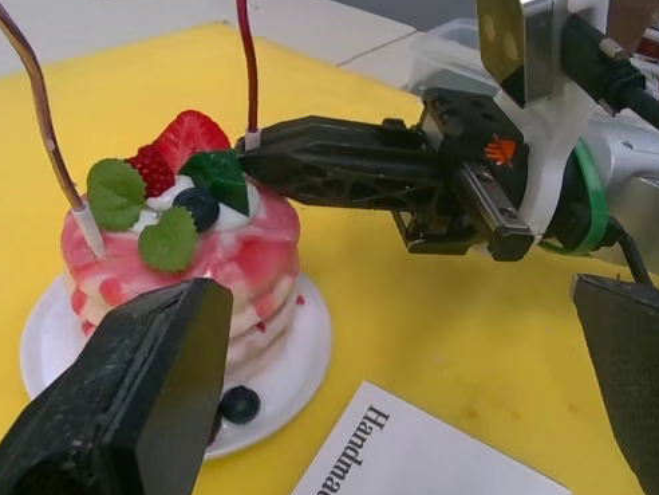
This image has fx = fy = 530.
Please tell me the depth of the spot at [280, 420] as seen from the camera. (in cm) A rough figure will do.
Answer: 20 centimeters.
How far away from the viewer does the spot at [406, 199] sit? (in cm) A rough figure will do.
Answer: 20 centimeters.
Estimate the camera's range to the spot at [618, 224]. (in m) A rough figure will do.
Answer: 0.21 meters.
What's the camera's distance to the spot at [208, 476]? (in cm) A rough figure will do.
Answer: 19 centimeters.
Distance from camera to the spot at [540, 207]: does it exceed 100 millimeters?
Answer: Yes.
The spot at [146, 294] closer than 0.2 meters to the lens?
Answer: Yes.
